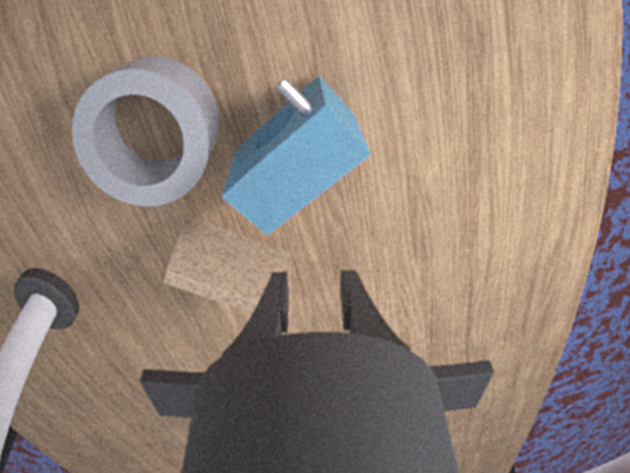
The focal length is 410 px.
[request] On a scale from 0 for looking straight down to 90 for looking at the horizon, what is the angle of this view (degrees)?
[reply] 36
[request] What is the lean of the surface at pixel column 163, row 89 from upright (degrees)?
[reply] 90
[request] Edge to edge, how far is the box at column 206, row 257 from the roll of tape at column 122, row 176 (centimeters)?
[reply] 4.0
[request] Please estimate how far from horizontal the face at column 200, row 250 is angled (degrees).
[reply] 90
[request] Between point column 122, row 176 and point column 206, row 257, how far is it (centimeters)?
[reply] 9.9
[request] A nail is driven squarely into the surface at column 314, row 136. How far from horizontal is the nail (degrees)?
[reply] 90
